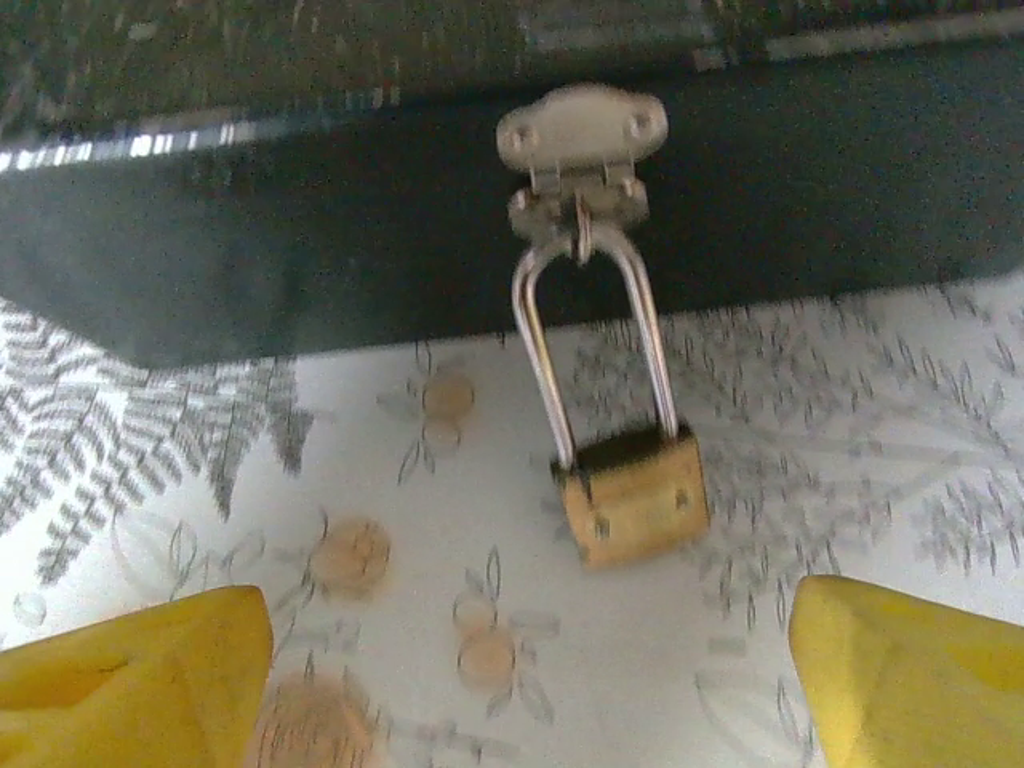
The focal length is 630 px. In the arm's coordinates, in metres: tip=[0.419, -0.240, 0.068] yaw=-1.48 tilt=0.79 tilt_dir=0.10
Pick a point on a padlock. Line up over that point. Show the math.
Padlock: at (631, 487)
Going straight down, the gripper lands at: (533, 610)
Gap right in the image ≈ 0.020 m
Gap up in the image ≈ 0.022 m
Image right, in the arm's axes = (cos(yaw), sin(yaw)) = (cos(-1.48), sin(-1.48)) = (0.091, -0.996)
Image up, in the arm's axes = (-sin(yaw), cos(yaw)) = (0.996, 0.091)
Move = gap right * image right + gap up * image up = 0.020 * (0.091, -0.996) + 0.022 * (0.996, 0.091) = (0.024, -0.018) m
Goal = tip + move = (0.419, -0.240) + (0.024, -0.018) = (0.443, -0.258) m
Distance to move = sqrt(0.024^2 + (-0.018)^2) = 0.030 m
Lined up to begin with (within 0.02 m)? 0.030 >= 0.02, so no
